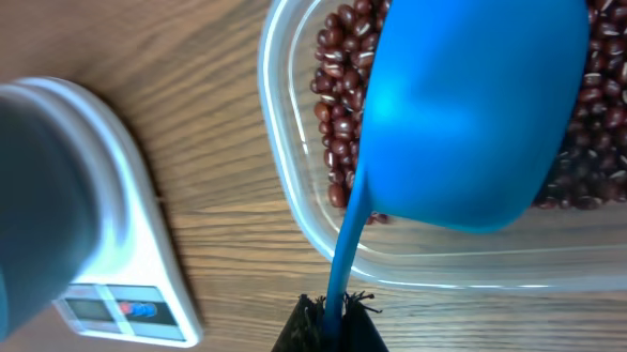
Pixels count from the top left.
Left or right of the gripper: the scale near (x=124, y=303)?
left
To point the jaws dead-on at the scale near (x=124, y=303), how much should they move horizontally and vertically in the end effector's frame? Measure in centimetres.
left: 17.8, down: 13.0
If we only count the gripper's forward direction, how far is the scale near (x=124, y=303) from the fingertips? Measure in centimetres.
14.6
